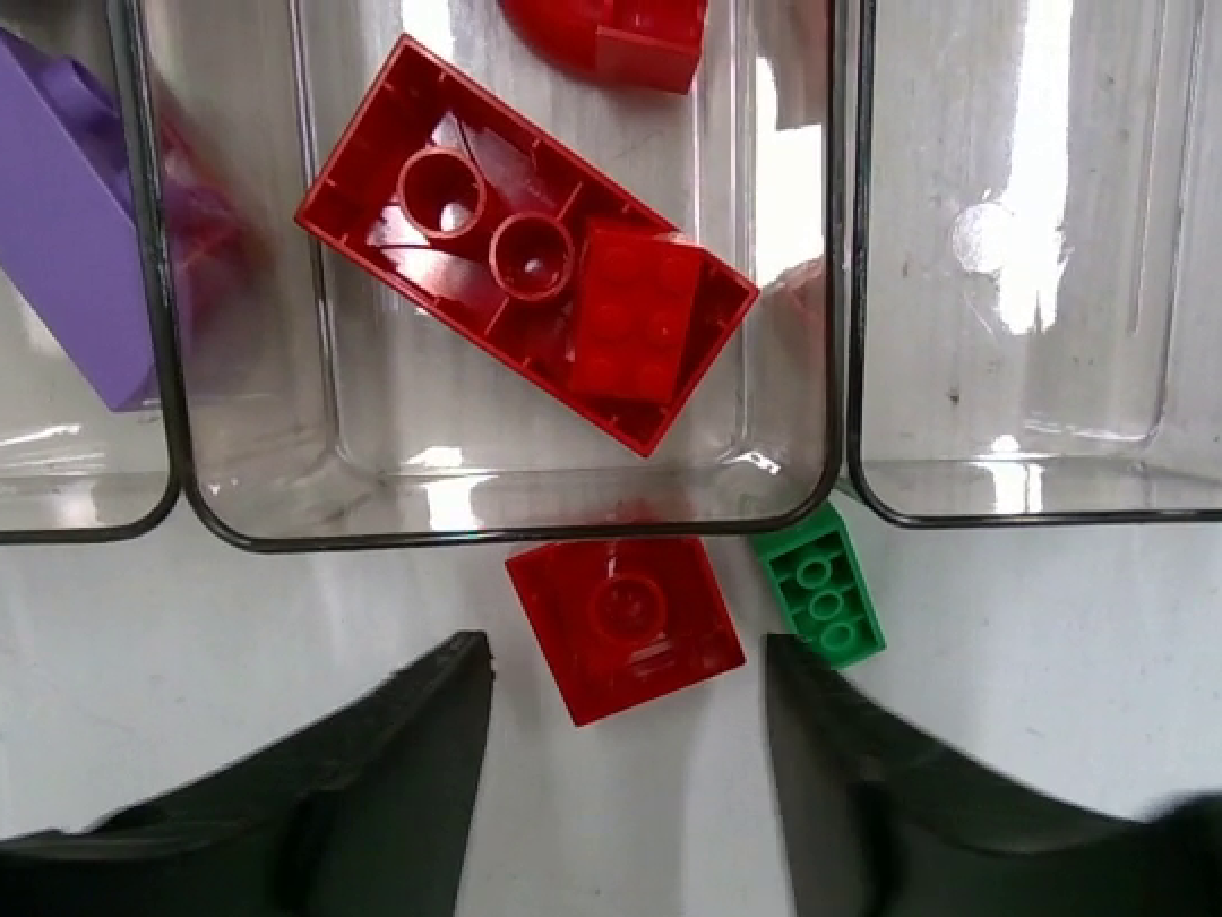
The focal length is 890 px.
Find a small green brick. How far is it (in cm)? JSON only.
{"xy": [824, 585], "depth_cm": 15.8}
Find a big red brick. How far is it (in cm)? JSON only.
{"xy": [526, 238], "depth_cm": 13.5}
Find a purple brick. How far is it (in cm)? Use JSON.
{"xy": [39, 204], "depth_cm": 12.0}
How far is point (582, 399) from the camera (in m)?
0.137
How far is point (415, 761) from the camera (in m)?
0.108
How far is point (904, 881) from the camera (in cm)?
6.7
